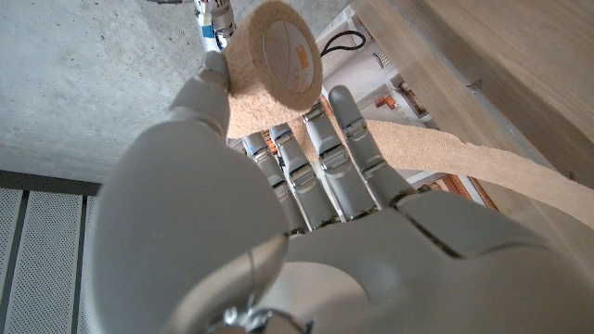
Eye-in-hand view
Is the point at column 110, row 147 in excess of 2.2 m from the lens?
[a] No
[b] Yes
[a] No
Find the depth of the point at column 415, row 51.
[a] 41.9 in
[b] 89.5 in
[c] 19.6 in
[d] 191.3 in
[c] 19.6 in
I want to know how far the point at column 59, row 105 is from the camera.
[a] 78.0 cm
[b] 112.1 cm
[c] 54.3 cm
[a] 78.0 cm
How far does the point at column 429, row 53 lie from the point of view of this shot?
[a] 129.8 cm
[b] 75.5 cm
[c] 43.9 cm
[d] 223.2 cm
[c] 43.9 cm
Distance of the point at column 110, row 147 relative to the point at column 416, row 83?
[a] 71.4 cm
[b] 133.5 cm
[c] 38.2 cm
[b] 133.5 cm
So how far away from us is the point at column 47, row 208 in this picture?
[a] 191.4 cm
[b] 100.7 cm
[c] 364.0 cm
[b] 100.7 cm
